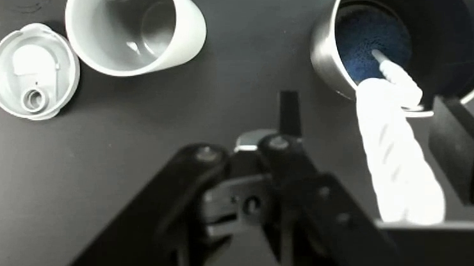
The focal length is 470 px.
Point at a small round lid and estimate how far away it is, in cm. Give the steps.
Position in the image: (32, 62)
Edges: (5, 111), (59, 35)
Apparent size = sqrt((59 - 5)**2 + (111 - 35)**2) = 93 px
Physical size ~ 8.9 cm
Distance from the camera = focal length * physical size / apparent size = 470 * 8.9 / 93 = 45.0 cm
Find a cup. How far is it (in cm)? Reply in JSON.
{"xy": [134, 21], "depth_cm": 44.5}
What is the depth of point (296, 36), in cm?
46.3
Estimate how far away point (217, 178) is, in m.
0.11
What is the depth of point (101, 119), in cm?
47.2
